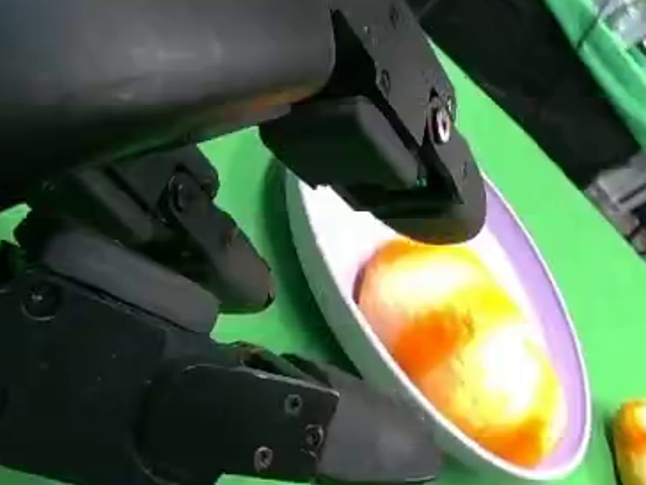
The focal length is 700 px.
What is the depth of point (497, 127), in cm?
60.0
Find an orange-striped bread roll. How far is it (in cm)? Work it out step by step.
Position in the image: (432, 301)
Edge pixels: (386, 246), (549, 450)
Apparent size = sqrt((549 - 386)^2 + (450 - 246)^2) = 261 px
Physical size: about 10.0 cm
Depth = focal length * physical size / apparent size = 700 * 10.0 / 261 = 26.8 cm
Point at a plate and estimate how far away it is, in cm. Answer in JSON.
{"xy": [341, 230], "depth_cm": 30.5}
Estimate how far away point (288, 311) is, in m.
0.252
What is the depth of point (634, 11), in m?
0.940
